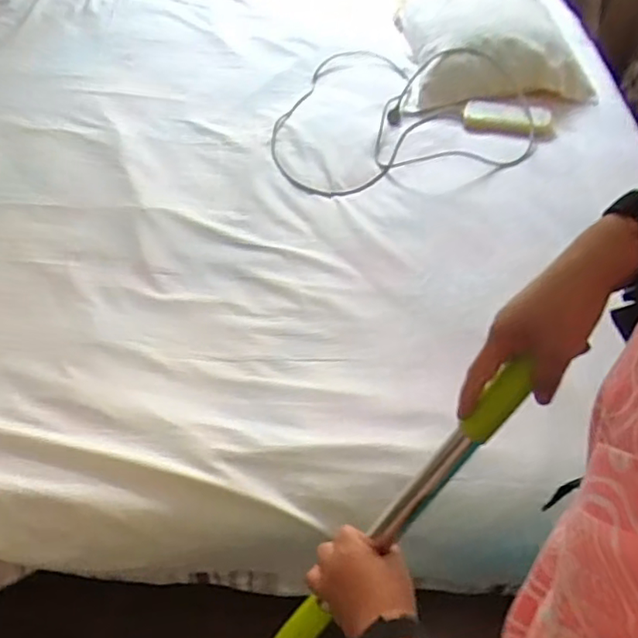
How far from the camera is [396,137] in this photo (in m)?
1.596

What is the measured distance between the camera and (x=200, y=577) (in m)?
1.069

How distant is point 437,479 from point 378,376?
0.539 meters

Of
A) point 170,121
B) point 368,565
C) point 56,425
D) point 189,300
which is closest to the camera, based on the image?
point 368,565

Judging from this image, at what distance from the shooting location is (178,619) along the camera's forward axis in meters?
1.305

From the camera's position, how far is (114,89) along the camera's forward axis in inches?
68.39

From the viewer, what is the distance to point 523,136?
153.5 cm

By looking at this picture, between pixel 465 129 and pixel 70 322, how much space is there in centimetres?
105.7

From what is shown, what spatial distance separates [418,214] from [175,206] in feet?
1.778

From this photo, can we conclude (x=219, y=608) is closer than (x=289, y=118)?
Yes

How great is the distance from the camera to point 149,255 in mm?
1274

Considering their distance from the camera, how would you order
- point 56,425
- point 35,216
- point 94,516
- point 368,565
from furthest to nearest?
point 35,216 → point 56,425 → point 94,516 → point 368,565

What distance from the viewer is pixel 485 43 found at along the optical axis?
1.748 metres

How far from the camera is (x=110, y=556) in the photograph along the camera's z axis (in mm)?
954

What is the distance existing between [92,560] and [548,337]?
80.5 centimetres

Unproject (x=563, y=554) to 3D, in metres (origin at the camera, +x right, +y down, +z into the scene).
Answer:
(0.104, 0.101, 0.266)

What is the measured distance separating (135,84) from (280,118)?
1.436 feet

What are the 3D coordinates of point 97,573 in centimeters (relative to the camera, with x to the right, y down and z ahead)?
(-35.6, 40.8, 99.9)

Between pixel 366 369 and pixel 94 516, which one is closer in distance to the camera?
pixel 94 516

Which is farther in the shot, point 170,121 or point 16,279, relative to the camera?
point 170,121

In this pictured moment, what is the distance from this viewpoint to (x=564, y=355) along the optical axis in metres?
0.461

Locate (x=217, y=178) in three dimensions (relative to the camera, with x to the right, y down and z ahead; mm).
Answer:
(-241, -333, 1476)

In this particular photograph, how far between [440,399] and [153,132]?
1.062 metres
